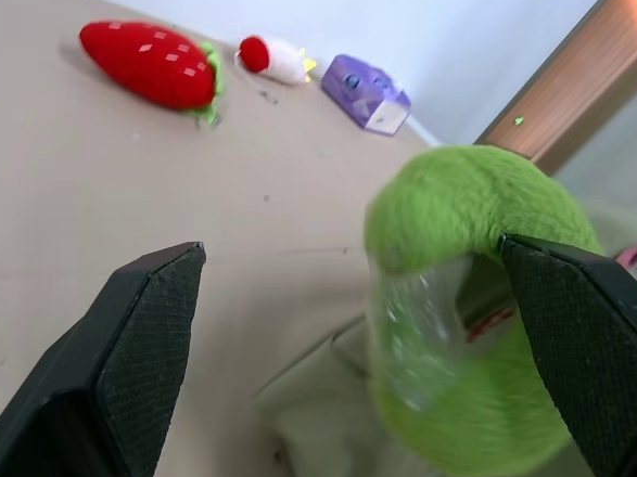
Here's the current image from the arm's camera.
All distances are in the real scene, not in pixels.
(1) what is distance between point x=502, y=287 and point x=474, y=173
Round it.
Solution: It comes to 3 cm.
(2) Report the depth value at the keychain at pixel x=461, y=329. Round it.
Solution: Looks like 11 cm.
(3) So how far is point x=120, y=400 from the keychain at pixel x=461, y=329? Round it.
Solution: It's about 8 cm.
